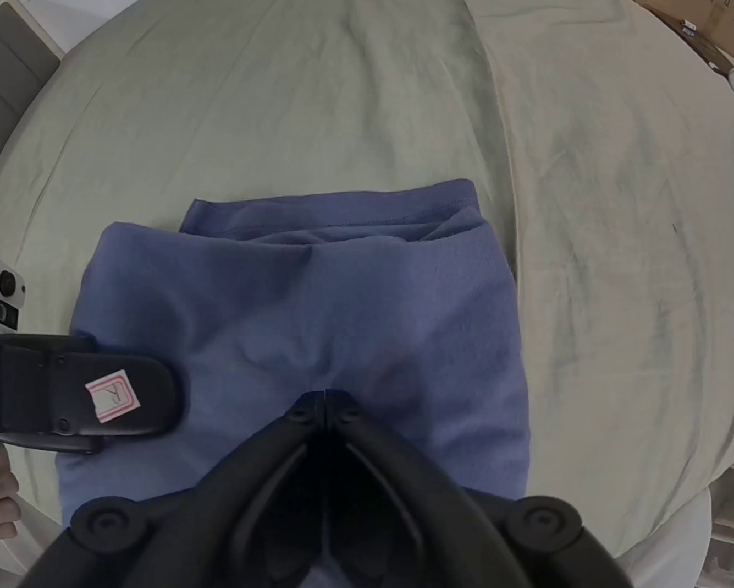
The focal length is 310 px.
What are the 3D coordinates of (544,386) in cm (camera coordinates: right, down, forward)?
(8.3, 4.4, 12.8)

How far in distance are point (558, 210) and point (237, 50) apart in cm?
30.9

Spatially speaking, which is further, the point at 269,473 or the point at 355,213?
the point at 355,213

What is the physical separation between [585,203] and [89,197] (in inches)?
15.02

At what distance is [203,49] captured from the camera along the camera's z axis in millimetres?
238

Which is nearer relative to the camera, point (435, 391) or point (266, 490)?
point (266, 490)

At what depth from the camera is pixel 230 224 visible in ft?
0.537

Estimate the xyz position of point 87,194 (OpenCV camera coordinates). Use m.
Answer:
(-0.256, -0.088, 0.198)

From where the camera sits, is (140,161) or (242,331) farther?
(140,161)

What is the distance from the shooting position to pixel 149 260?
125 millimetres

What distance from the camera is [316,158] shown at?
0.568 ft

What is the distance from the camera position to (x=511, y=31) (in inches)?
7.66

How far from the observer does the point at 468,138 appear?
0.166m

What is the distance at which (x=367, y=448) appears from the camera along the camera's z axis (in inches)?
2.94

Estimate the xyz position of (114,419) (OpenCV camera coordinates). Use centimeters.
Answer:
(-10.4, 5.7, 9.7)

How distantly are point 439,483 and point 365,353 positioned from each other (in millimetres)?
67

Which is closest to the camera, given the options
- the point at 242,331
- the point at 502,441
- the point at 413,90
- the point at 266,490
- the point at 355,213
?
the point at 266,490

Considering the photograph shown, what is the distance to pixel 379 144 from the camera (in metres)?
0.171

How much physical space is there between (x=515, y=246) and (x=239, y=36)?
1.093 ft

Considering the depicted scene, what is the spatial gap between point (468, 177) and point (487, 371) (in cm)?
10.3

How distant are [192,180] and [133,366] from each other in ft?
0.441

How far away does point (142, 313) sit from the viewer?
5.03 inches

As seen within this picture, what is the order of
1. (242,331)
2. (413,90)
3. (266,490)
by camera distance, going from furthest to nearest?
(413,90)
(242,331)
(266,490)
